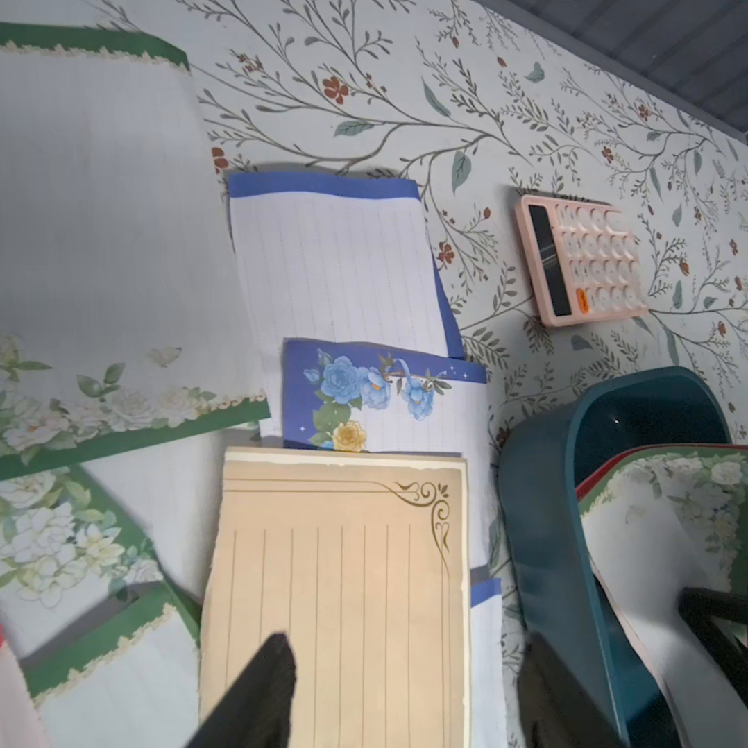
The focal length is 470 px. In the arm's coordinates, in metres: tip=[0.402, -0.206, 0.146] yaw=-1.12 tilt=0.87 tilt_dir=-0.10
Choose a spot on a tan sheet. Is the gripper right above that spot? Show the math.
Tan sheet: pixel (335, 567)
Going straight down, the gripper lands at: (250, 586)
Error right in the picture ≈ 0.038 m
Error up in the picture ≈ 0.004 m
Picture right, in the arm's axes = (cos(yaw), sin(yaw)) = (cos(-1.12), sin(-1.12)) = (0.436, -0.900)
Picture up, in the arm's axes = (-sin(yaw), cos(yaw)) = (0.900, 0.436)
Move = error right · picture right + error up · picture up = 0.038 · (0.436, -0.900) + 0.004 · (0.900, 0.436) = (0.020, -0.032) m
Target = tip + move = (0.402, -0.206) + (0.020, -0.032) = (0.422, -0.238) m
Distance to move = √(0.020² + (-0.032)²) = 0.038 m
Lined up (within 0.02 m)? 0.038 ≥ 0.02, so no
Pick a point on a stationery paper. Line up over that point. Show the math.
Stationery paper: pixel (653, 553)
Going straight down, the gripper lands at: (250, 586)
Error right in the picture ≈ 0.211 m
Error up in the picture ≈ 0.006 m
Picture right, in the arm's axes = (cos(yaw), sin(yaw)) = (cos(-1.12), sin(-1.12)) = (0.436, -0.900)
Picture up, in the arm's axes = (-sin(yaw), cos(yaw)) = (0.900, 0.436)
Move = error right · picture right + error up · picture up = 0.211 · (0.436, -0.900) + 0.006 · (0.900, 0.436) = (0.097, -0.187) m
Target = tip + move = (0.402, -0.206) + (0.097, -0.187) = (0.499, -0.393) m
Distance to move = √(0.097² + (-0.187)²) = 0.211 m
Lined up before moving (within 0.02 m)? 0.211 ≥ 0.02, so no
